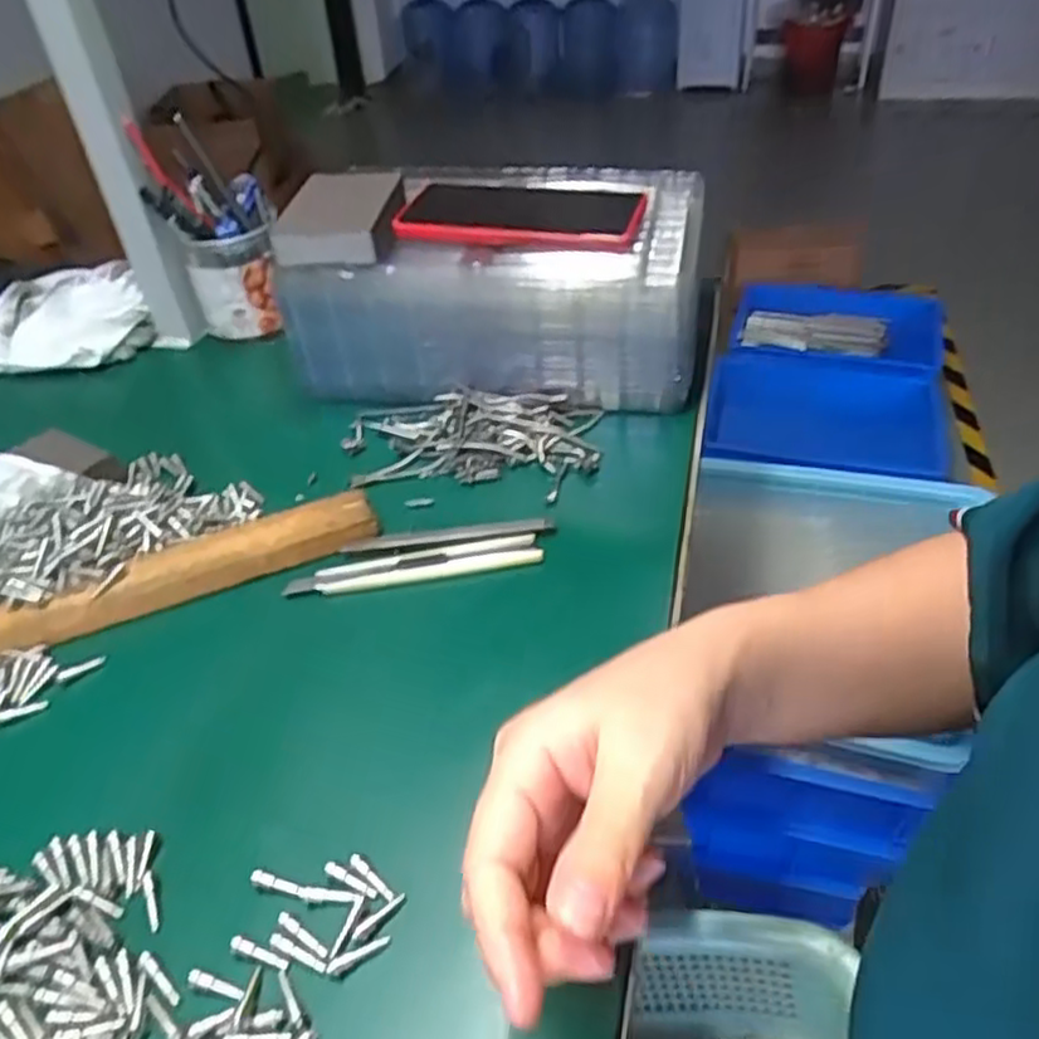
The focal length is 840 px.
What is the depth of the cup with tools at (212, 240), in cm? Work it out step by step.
Edge pixels: (171, 115), (279, 331)
Real span across the line of sight ≈ 19.3 cm
Span in the image = √((279 − 171)² + (331 − 115)²) = 241 px
Depth = focal length × real span ÷ span in the image = 840 × 19.3 ÷ 241 = 67.3 cm
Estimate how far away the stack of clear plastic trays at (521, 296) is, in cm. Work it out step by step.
Edge pixels: (274, 275), (700, 294)
Real span across the line of sight ≈ 31.7 cm
Span in the image = √((700 − 274)² + (294 − 275)²) = 426 px
Depth = focal length × real span ÷ span in the image = 840 × 31.7 ÷ 426 = 62.5 cm
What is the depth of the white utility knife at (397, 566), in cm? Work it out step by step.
Edge pixels: (284, 591), (543, 548)
Real span across the line of sight ≈ 14.9 cm
Span in the image = √((543 − 284)² + (591 − 548)²) = 263 px
Depth = focal length × real span ÷ span in the image = 840 × 14.9 ÷ 263 = 47.6 cm
